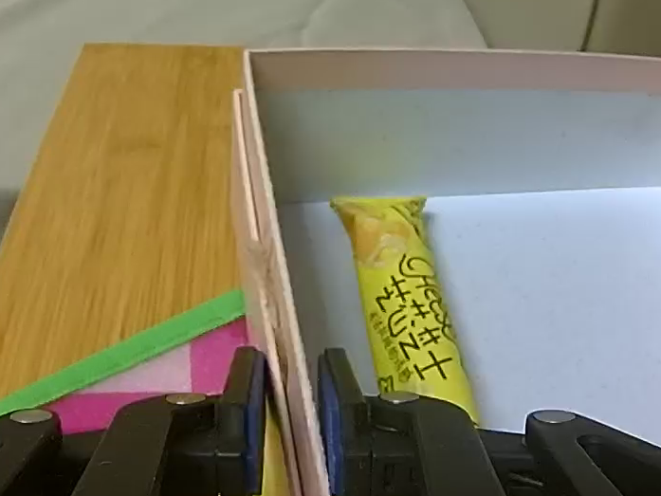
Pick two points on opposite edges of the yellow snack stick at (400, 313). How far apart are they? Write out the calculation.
True size ≈ 2.4 cm
Opposite edges: (365, 322), (444, 302)
Apparent size = √((444 - 365)² + (322 - 302)²) = 81 px
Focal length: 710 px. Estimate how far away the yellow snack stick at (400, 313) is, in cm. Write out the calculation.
Distance = focal length · true size / apparent size = 710 · 2.4 / 81 = 21.0 cm
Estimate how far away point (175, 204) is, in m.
0.269
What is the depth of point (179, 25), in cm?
50.8
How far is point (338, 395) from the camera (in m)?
0.105
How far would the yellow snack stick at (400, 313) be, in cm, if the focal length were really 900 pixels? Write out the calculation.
Distance = focal length · true size / apparent size = 900 · 2.4 / 81 = 26.7 cm
